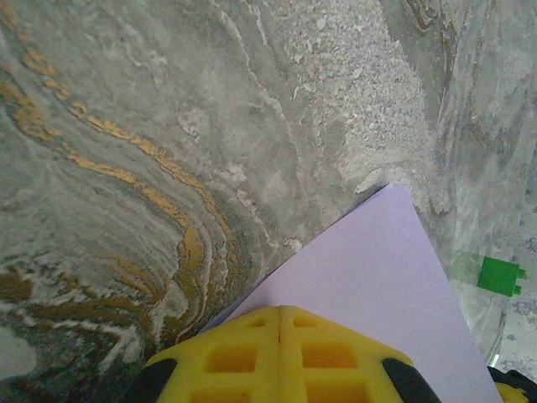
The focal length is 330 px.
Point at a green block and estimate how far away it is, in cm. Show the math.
Location: (498, 276)
Opposite edges: (498, 292), (505, 262)
Size in pixels = sqrt((505 - 498)^2 + (292 - 262)^2) = 31 px
Actual size: about 3.0 cm
Distance = focal length * actual size / size in pixels = 330 * 3.0 / 31 = 31.9 cm
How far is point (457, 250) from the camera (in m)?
0.240
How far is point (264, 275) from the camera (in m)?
0.090
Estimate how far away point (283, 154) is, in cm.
8.7
